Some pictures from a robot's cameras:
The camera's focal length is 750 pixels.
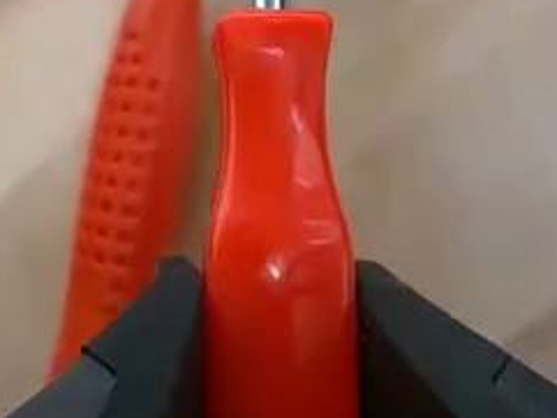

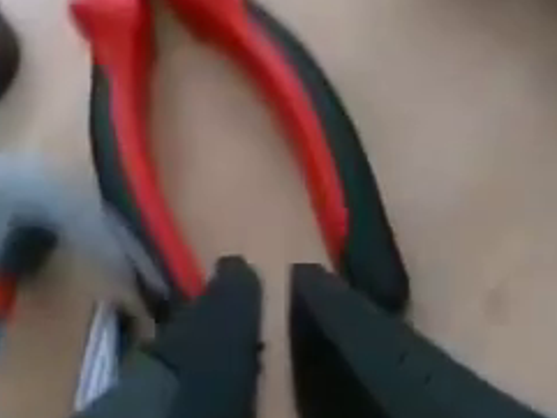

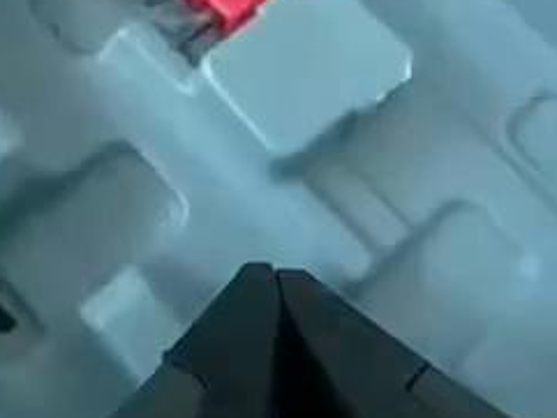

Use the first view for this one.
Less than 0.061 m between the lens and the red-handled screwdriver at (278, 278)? nope
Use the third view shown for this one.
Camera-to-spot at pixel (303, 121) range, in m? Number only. 0.118
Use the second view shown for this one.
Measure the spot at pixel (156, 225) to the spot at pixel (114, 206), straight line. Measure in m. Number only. 0.011
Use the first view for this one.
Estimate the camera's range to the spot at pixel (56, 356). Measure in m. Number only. 0.152
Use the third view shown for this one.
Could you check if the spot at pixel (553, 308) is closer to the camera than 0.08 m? nope
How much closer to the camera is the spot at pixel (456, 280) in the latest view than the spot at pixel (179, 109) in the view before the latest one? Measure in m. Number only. 0.064
